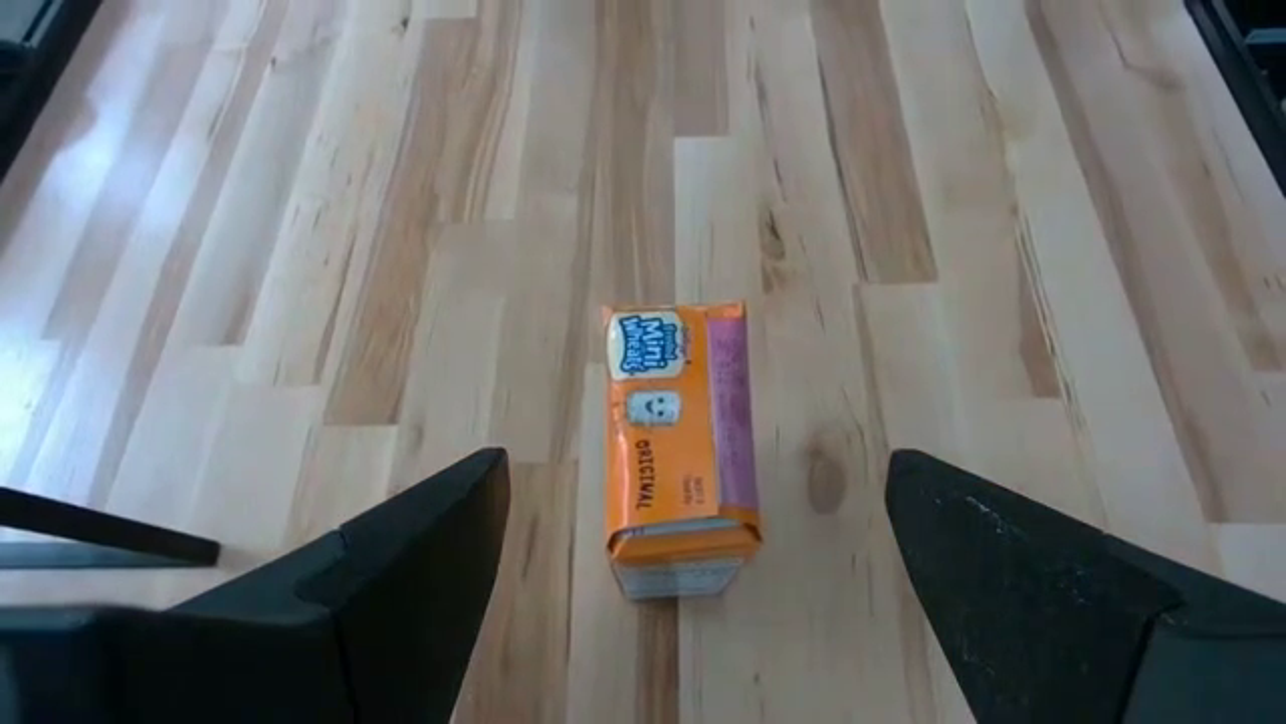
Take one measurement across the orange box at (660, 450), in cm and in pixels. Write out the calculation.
Physical size ~ 3.8 cm
Edges: (607, 454), (751, 445)
Size in the image = sqrt((751 - 607)**2 + (454 - 445)**2) = 144 px
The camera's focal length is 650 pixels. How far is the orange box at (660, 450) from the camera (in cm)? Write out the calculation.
Depth = focal length * physical size / size in the image = 650 * 3.8 / 144 = 17.2 cm
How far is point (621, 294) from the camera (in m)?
0.335
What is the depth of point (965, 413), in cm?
29.7
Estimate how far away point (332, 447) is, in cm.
30.8
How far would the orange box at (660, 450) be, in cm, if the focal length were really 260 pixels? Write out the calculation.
Depth = focal length * physical size / size in the image = 260 * 3.8 / 144 = 6.9 cm
